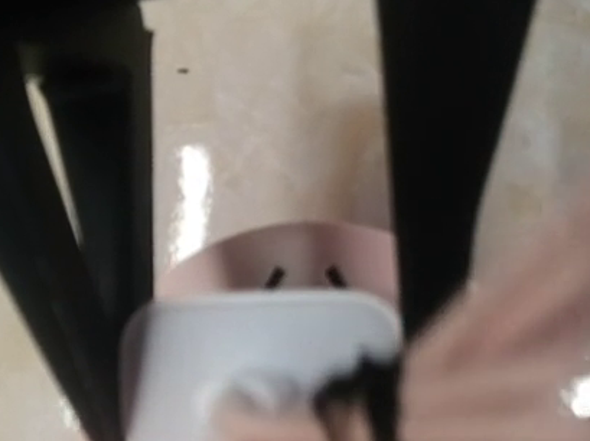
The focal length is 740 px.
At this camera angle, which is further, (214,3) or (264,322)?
(214,3)

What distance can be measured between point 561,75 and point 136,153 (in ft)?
0.43

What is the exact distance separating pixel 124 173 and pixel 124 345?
30 mm

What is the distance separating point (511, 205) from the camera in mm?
189

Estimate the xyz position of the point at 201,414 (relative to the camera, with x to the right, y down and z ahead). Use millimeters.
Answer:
(-13, 26, 97)

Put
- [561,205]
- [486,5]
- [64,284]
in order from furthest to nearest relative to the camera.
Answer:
1. [561,205]
2. [64,284]
3. [486,5]

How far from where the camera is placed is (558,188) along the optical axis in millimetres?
188

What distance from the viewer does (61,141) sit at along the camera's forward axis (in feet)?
0.40

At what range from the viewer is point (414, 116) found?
7.5cm

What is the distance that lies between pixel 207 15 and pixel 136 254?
133 mm

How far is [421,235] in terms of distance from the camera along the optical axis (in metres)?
0.08

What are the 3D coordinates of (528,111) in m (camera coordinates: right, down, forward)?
(0.064, -0.030, 0.197)

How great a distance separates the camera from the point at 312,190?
20.1 cm

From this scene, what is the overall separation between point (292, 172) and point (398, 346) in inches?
4.46

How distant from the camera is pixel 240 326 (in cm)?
10.0

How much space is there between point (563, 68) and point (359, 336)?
135mm

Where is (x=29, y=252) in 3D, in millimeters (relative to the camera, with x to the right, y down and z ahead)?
(-33, 4, 87)

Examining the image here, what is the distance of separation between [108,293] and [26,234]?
0.03 m

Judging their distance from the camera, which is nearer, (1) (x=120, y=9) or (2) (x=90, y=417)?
(2) (x=90, y=417)

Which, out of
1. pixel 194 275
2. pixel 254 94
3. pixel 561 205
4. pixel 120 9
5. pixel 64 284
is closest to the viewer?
pixel 64 284

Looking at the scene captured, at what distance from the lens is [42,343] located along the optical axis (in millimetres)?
94

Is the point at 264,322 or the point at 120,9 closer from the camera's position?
the point at 264,322

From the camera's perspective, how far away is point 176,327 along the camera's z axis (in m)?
0.10
